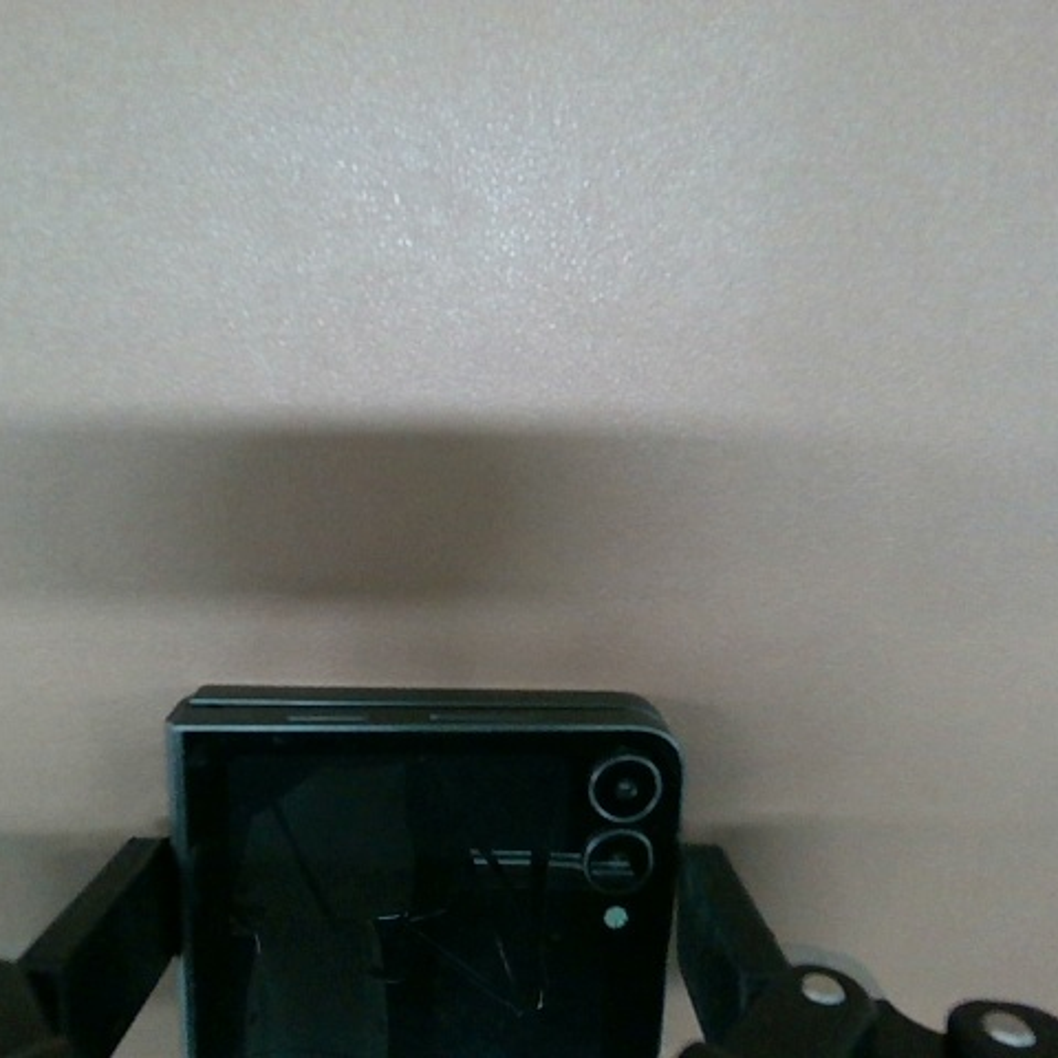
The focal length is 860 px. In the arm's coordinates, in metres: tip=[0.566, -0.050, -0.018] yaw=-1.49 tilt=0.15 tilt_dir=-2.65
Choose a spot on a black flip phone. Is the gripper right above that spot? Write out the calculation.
Black flip phone: pixel (428, 871)
Spot straight below the gripper: (429, 861)
Error right in the image ≈ 0.000 m
Error up in the image ≈ 0.015 m
Image right, in the arm's axes = (cos(yaw), sin(yaw)) = (cos(-1.49), sin(-1.49)) = (0.081, -0.997)
Image up, in the arm's axes = (-sin(yaw), cos(yaw)) = (0.997, 0.081)
Move = error right × image right + error up × image up = 0.000 × (0.081, -0.997) + 0.015 × (0.997, 0.081) = (0.015, 0.001) m
Goal = tip + move = (0.566, -0.050) + (0.015, 0.001) = (0.581, -0.049) m
Distance to move = √(0.015² + 0.001²) = 0.015 m
Lined up (within 0.02 m)? 0.015 < 0.02, so yes
